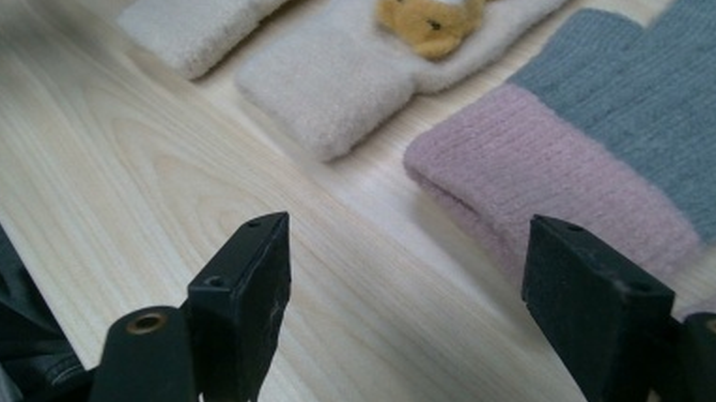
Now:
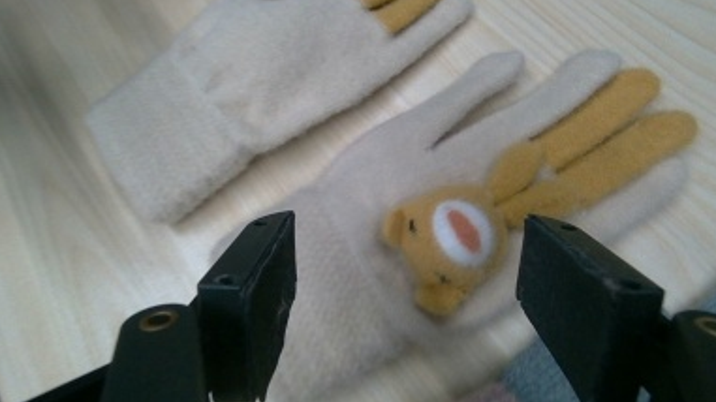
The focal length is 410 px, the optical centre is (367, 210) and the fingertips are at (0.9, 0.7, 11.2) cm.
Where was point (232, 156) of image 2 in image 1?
[243, 8]
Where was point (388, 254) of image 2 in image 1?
[385, 37]
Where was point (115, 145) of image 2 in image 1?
[143, 24]
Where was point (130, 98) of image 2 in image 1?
out of view
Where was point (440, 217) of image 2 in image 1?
out of view
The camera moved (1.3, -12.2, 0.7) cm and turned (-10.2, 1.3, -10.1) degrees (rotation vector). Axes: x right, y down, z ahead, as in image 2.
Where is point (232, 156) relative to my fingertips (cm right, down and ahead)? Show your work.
Match in image 1: (243, 8)
Lens distortion: small
With the camera's turn undone = (243, 8) rotated by (10.2, -1.3, 10.1) degrees = (266, -117)
Disparity in y = -117 - 156 = -273 px
Pixels from centre = -117 - 210 = -327 px
Depth = (focal length * move down - pixels from centre * move ahead) / disparity = (410 * (-12.2) - (-327) * 0.7) / (-273) = (-5002 - (-228.9)) / (-273) = -4773.1 / (-273) = 17.5 cm
Right of the camera = (x - centre x) * depth / focal length = (232 - 367) * 17.5 / 410 = -5.8 cm
Down from the camera = (y - centre y) * depth / focal length = (156 - 210) * 17.5 / 410 = -2.3 cm
From the fingertips = (right, down, depth) - fingertips = (-5.8, -2.3, 17.5) - (0.9, 0.7, 11.2) = (-6.7, -3.0, 6.3) cm
Between the fingers? no
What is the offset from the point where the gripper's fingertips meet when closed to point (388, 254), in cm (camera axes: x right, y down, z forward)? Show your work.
Match in image 1: (385, 37)
Lens distortion: small
With the camera's turn undone = (385, 37) rotated by (10.2, -1.3, 10.1) degrees = (417, -50)
Disparity in y = -50 - 254 = -304 px
Pixels from centre = -50 - 210 = -260 px
Depth = (focal length * move down - pixels from centre * move ahead) / disparity = (410 * (-12.2) - (-260) * 0.7) / (-304) = (-5002 - (-182)) / (-304) = -4820 / (-304) = 15.9 cm
Right of the camera = (x - centre x) * depth / focal length = (388 - 367) * 15.9 / 410 = 0.8 cm
Down from the camera = (y - centre y) * depth / focal length = (254 - 210) * 15.9 / 410 = 1.7 cm
From the fingertips = (right, down, depth) - fingertips = (0.8, 1.7, 15.9) - (0.9, 0.7, 11.2) = (-0.1, 1.0, 4.7) cm
Between the fingers? no
